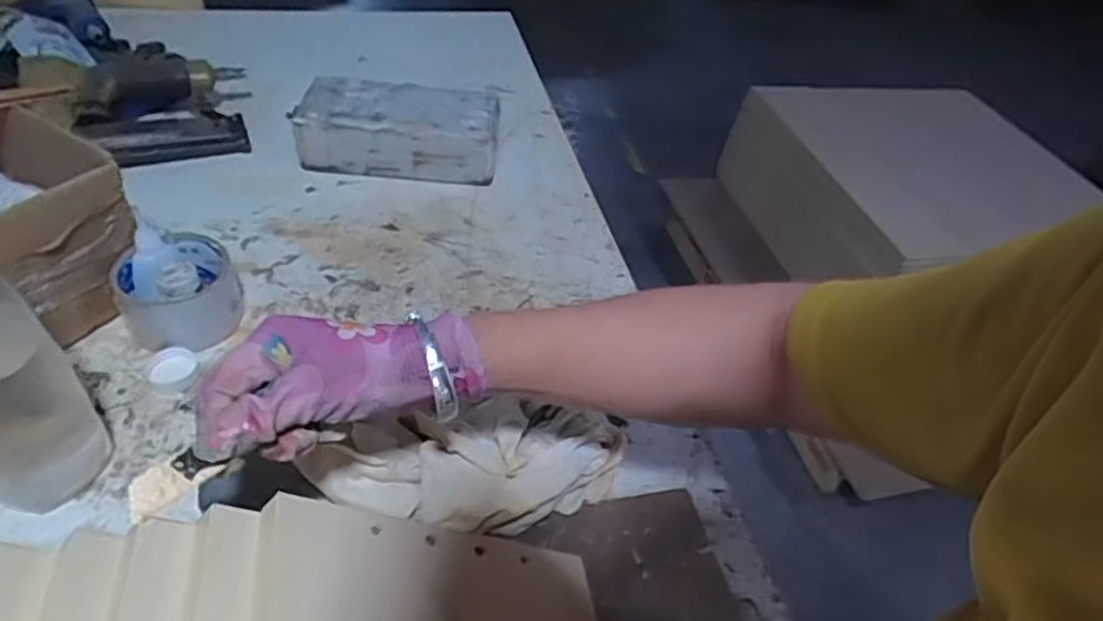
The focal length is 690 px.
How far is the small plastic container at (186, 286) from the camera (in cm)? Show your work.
Edges: (112, 286), (242, 287)
True size ≈ 10.3 cm
Size in the image = √((242 - 112)² + (287 - 286)²) = 130 px
Distance from the camera = focal length · true size / size in the image = 690 · 10.3 / 130 = 54.7 cm
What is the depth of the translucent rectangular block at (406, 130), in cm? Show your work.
Edges: (289, 120), (498, 140)
True size ≈ 22.6 cm
Size in the image = √((498 - 289)² + (140 - 120)²) = 210 px
Distance from the camera = focal length · true size / size in the image = 690 · 22.6 / 210 = 74.3 cm
